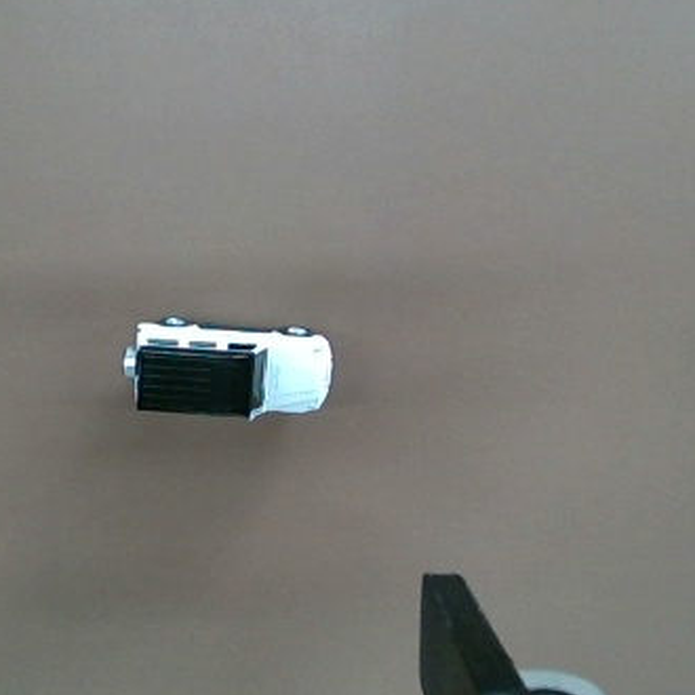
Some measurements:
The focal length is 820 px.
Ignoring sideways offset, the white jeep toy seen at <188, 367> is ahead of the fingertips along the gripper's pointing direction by 0.332m.
